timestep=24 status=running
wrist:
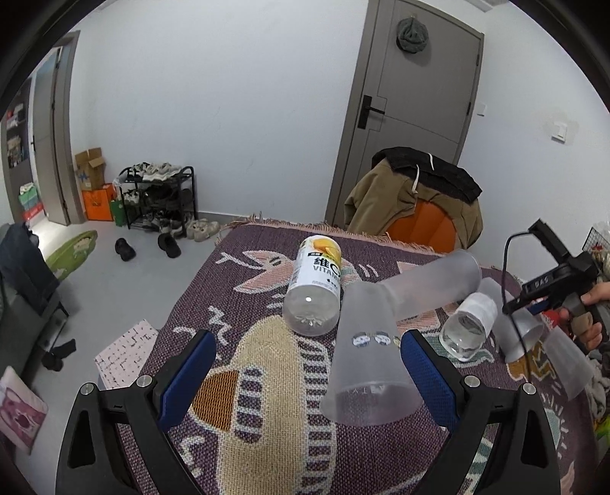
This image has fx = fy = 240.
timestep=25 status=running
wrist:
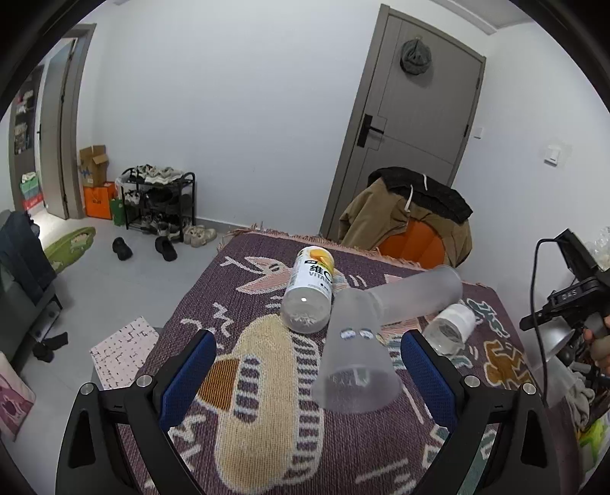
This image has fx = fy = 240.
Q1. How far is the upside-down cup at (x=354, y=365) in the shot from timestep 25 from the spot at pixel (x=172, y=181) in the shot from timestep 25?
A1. As the crow flies, the upside-down cup at (x=354, y=365) in the shot from timestep 25 to the spot at pixel (x=172, y=181) in the shot from timestep 25 is 169.4 cm.

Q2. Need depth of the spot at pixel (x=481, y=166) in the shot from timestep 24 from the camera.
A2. The distance from the camera to the spot at pixel (x=481, y=166) in the shot from timestep 24 is 109.9 cm.

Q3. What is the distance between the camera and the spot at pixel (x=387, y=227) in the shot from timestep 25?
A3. Seen from the camera, the spot at pixel (x=387, y=227) in the shot from timestep 25 lies at a depth of 98.9 cm.

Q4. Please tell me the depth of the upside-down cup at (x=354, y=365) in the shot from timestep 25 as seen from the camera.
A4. The distance from the camera to the upside-down cup at (x=354, y=365) in the shot from timestep 25 is 18.1 cm.

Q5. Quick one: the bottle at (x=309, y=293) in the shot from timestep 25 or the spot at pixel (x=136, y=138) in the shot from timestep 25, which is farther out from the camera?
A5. Of the spot at pixel (x=136, y=138) in the shot from timestep 25 and the bottle at (x=309, y=293) in the shot from timestep 25, the camera is farther from the spot at pixel (x=136, y=138) in the shot from timestep 25.

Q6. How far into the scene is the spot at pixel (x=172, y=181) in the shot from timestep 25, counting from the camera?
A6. Along the camera's viewing axis, the spot at pixel (x=172, y=181) in the shot from timestep 25 is 138.2 cm out.

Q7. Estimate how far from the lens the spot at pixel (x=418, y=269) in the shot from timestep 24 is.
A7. From where the picture was taken, the spot at pixel (x=418, y=269) in the shot from timestep 24 is about 30.4 cm away.

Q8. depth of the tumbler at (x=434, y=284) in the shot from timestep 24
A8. In camera coordinates, the tumbler at (x=434, y=284) in the shot from timestep 24 has a depth of 29.1 cm.

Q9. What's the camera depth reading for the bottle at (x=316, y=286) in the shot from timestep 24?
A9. From where the picture was taken, the bottle at (x=316, y=286) in the shot from timestep 24 is about 24.6 cm away.

